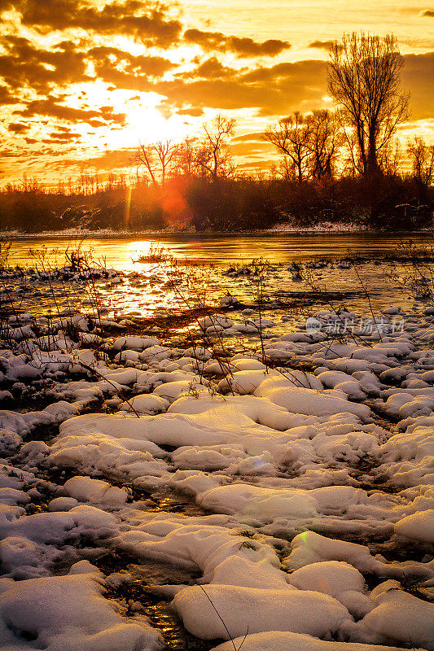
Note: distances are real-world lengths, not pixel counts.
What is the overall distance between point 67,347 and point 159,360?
4.42 feet

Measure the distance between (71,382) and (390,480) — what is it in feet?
11.2

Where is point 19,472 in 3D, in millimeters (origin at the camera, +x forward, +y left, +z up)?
(2857, 1351, -1007)

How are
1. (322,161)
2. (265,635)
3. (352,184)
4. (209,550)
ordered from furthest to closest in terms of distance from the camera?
(322,161) → (352,184) → (209,550) → (265,635)

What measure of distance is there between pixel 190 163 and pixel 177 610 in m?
57.3

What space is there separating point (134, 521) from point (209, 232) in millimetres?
45035

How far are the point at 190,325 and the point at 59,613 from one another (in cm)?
550

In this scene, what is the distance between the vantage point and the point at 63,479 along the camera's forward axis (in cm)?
287

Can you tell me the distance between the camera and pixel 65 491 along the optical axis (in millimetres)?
2719

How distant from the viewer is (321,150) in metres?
49.3

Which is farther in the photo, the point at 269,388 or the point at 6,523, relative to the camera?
the point at 269,388

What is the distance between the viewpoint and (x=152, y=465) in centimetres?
304

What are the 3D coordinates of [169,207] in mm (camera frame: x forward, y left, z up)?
(55094, 6241, 15656)

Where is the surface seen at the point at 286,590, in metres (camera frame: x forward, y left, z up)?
(1.81, -0.30, -1.15)

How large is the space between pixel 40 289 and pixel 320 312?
774 centimetres

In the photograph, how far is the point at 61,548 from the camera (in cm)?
219

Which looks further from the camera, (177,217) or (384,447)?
(177,217)

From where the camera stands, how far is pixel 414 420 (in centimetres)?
343

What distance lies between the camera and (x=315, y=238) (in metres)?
29.2

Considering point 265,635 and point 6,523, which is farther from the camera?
point 6,523

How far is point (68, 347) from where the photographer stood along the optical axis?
571 cm

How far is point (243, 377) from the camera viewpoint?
4.48 meters

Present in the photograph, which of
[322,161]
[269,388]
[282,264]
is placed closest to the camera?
[269,388]
